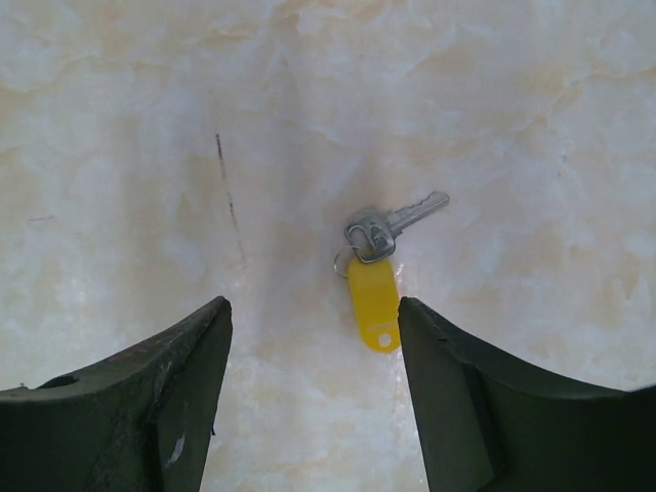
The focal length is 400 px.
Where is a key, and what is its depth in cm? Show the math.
Location: (372, 233)
Endpoints: (354, 246), (446, 193)
Apparent span = √((446 − 354)² + (246 − 193)²) = 106 px
Real span ≈ 5.2 cm
Depth = focal length × real span / apparent span = 400 × 5.2 / 106 = 19.6 cm
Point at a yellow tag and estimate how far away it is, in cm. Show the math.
Location: (372, 282)
Endpoints: (368, 264), (387, 353)
Apparent span = √((387 − 368)² + (353 − 264)²) = 91 px
Real span ≈ 4.3 cm
Depth = focal length × real span / apparent span = 400 × 4.3 / 91 = 18.9 cm
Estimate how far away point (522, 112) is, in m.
0.193
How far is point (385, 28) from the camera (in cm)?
19.0
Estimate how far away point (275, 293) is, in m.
0.200
